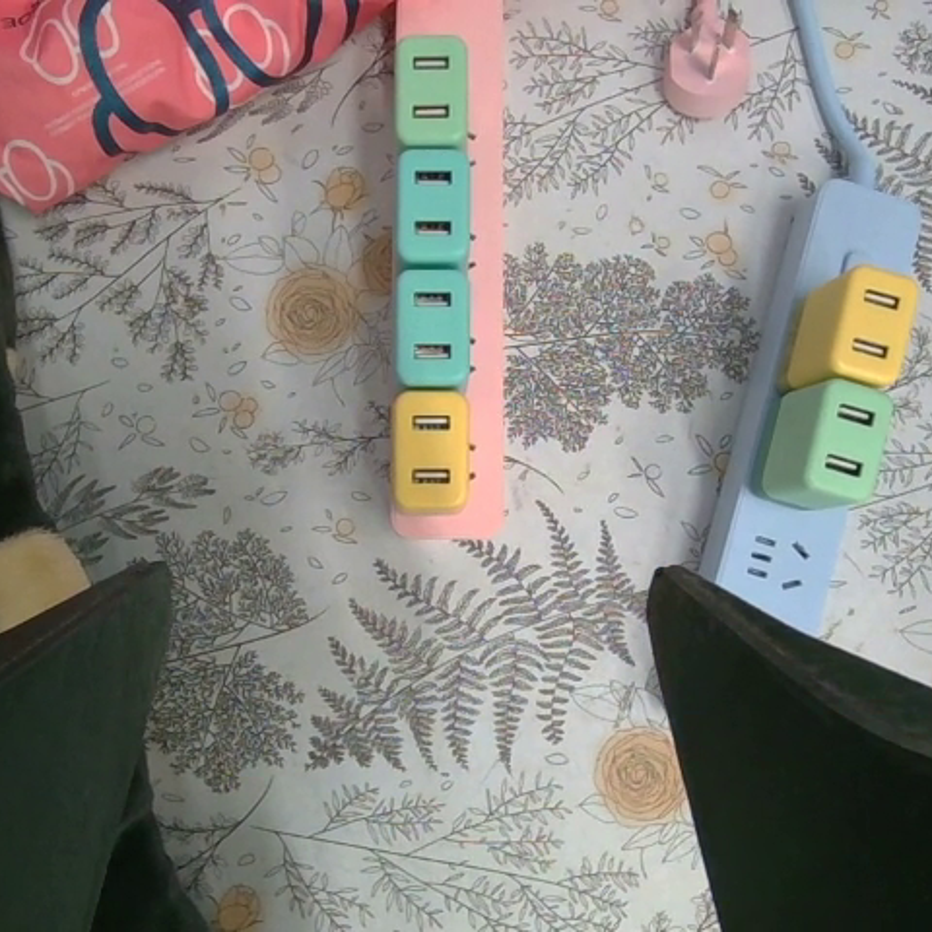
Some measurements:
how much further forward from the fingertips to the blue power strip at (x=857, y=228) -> roughly 21.0 cm
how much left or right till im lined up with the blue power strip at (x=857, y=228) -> 17.7 cm right
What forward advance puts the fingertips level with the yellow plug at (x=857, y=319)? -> roughly 14.3 cm
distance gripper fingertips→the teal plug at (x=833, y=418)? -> roughly 19.6 cm
